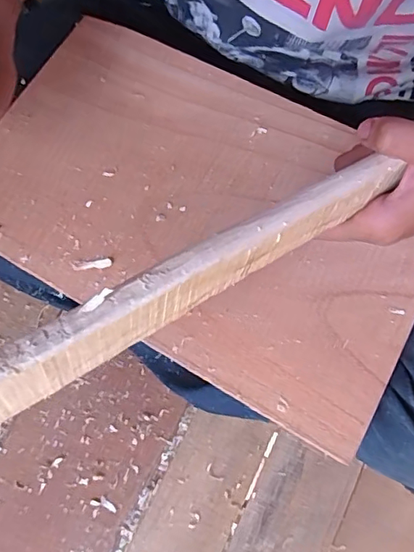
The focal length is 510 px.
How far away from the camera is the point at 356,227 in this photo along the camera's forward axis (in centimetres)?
28.9

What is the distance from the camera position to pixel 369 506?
528 millimetres

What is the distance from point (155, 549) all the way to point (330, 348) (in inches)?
12.82

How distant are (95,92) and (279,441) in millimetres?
391

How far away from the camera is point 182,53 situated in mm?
388

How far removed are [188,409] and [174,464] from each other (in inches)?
2.18

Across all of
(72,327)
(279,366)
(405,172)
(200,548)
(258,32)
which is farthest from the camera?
(200,548)

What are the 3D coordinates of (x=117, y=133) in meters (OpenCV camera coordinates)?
(-0.066, -0.106, 0.371)

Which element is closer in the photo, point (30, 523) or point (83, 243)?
point (83, 243)

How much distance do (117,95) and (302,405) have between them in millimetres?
258

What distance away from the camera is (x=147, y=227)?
34.9 centimetres

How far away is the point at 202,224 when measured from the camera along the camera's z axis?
1.134ft

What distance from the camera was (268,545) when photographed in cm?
52.5

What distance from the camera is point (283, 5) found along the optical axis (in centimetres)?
33.3

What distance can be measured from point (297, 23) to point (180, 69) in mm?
98

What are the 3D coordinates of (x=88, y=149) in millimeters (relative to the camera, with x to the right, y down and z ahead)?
(-88, -93, 369)

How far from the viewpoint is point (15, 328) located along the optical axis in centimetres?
56.6

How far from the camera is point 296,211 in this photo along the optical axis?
0.23 meters

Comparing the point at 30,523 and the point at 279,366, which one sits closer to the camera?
the point at 279,366

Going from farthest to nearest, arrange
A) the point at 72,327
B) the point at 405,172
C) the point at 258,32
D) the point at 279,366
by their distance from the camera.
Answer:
1. the point at 258,32
2. the point at 279,366
3. the point at 405,172
4. the point at 72,327

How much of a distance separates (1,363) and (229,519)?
1.372 ft

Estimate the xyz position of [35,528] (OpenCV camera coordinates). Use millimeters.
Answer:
(-172, 252, 537)
